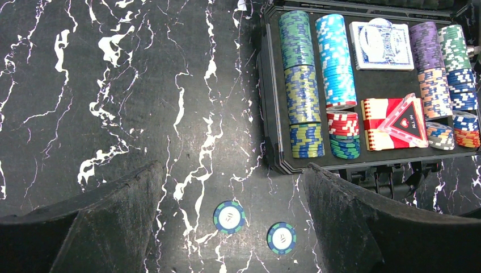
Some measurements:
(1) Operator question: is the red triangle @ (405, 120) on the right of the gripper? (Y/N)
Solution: Y.
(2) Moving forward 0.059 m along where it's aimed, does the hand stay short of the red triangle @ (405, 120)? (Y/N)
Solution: Y.
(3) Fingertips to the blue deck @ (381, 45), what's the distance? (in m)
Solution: It's 0.297 m.
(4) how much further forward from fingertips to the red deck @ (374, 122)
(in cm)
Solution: 12.9 cm ahead.
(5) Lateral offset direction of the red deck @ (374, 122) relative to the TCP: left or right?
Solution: I'm going with right.
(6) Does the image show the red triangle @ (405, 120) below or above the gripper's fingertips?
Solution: The red triangle @ (405, 120) appears above the gripper's fingertips in the image.
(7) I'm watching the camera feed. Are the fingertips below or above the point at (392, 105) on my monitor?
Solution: The fingertips appear below the point at (392, 105) in the picture.
